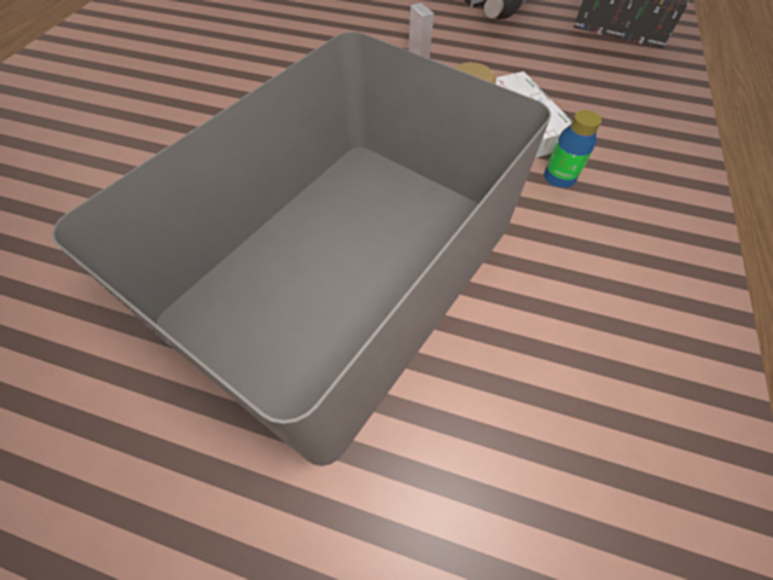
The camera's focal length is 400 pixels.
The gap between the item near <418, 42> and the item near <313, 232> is 8.7 in.
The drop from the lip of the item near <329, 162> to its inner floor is 6.0 in.
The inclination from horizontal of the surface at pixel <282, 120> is 90 degrees.
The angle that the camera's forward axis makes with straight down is 32 degrees.
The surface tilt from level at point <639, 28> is 90 degrees.
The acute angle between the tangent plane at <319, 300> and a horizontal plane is 0 degrees.
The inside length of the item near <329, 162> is 14.0 in.
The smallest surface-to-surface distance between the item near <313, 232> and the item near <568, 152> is 3.6 in.
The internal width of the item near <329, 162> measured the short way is 9.6 in.
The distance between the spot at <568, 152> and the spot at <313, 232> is 12.8 in.
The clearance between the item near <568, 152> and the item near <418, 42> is 11.5 in.
